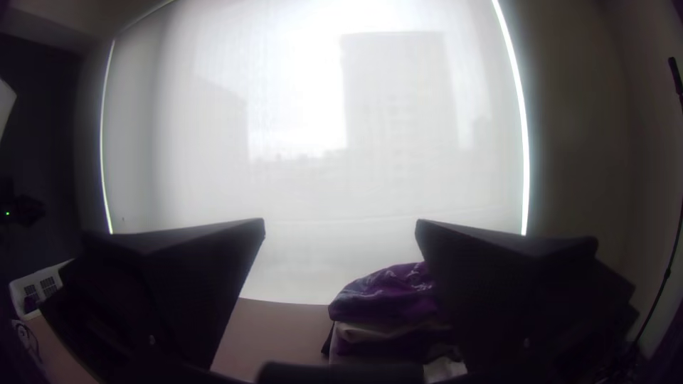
Q1. Out of pixel (x=221, y=356) and pixel (x=542, y=109), which is closer in? Tell me briefly.
A1. Pixel (x=221, y=356).

Q2. Which lies at a shorter distance from the camera: pixel (x=333, y=282) or pixel (x=383, y=286)? Tell me briefly.
A2. Going with pixel (x=383, y=286).

Q3. How far off is pixel (x=475, y=279) from whoever took this picture? Tell me briefly.
A3. 0.060 meters, roughly.

Q4. Where along the depth axis is pixel (x=533, y=274), counting from the camera? Tell me briefly.
A4. Approximately 0.038 meters.

Q5. Please report the distance between the lens and pixel (x=417, y=112). Tell me briefly.
A5. Close to 0.675 meters.

Q6. Say how far pixel (x=333, y=282) is from pixel (x=383, y=286). Tell me briefly.
A6. Looks like 0.330 meters.

